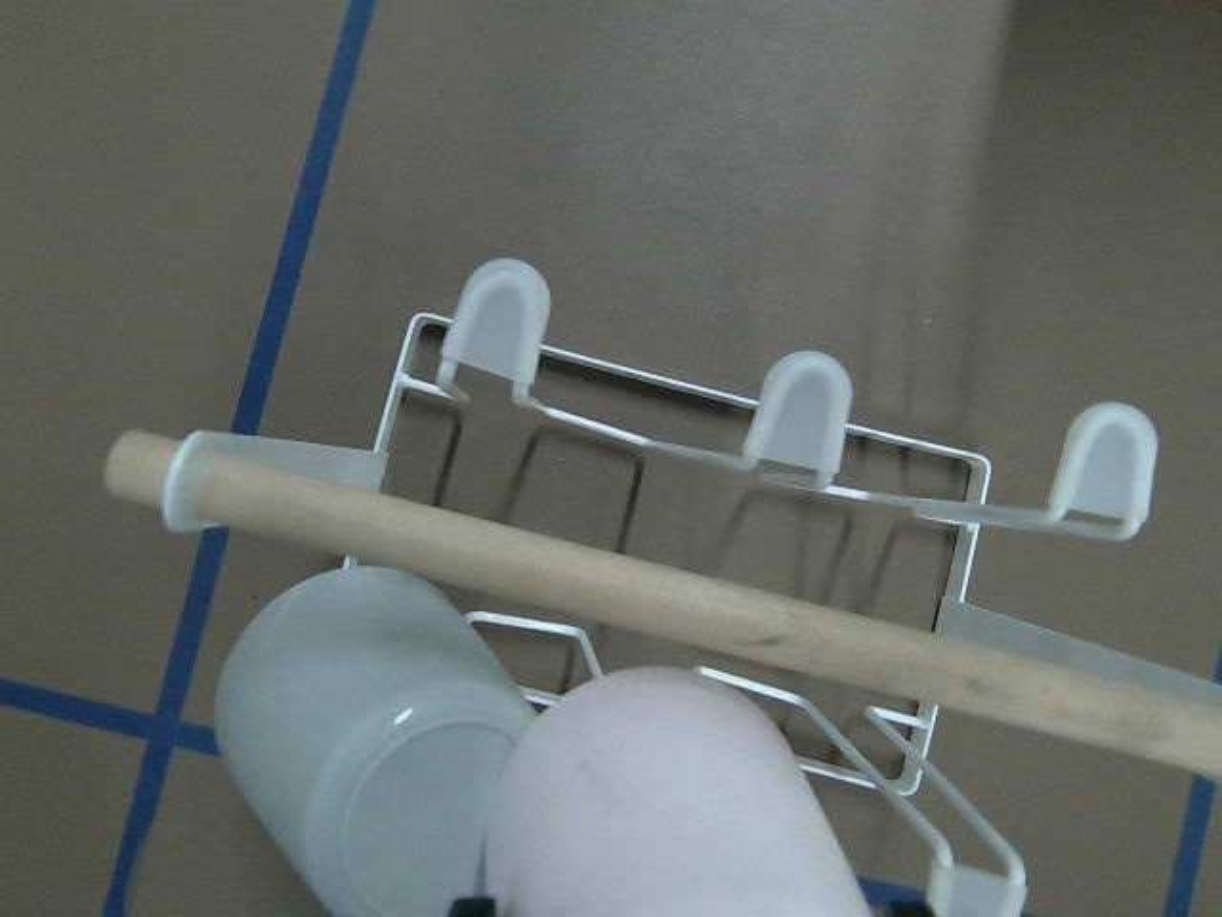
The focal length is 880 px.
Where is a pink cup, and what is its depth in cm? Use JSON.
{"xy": [671, 801], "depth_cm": 14.4}
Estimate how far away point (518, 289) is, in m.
0.186
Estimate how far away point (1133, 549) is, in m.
0.351
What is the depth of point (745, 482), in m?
0.345
